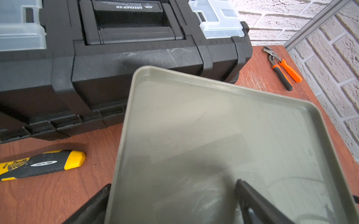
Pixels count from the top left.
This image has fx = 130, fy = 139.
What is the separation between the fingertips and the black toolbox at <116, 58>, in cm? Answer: 13.9 cm
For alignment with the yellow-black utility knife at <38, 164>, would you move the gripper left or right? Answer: left
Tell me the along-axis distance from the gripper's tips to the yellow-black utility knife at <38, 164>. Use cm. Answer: 9.6 cm
